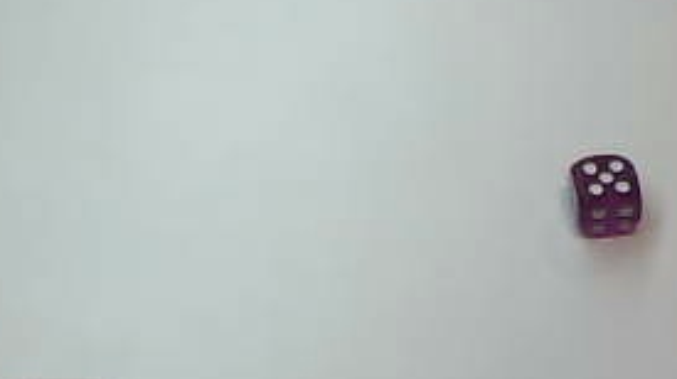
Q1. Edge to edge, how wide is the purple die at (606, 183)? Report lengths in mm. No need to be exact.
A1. 11

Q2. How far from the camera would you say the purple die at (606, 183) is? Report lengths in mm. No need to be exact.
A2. 217

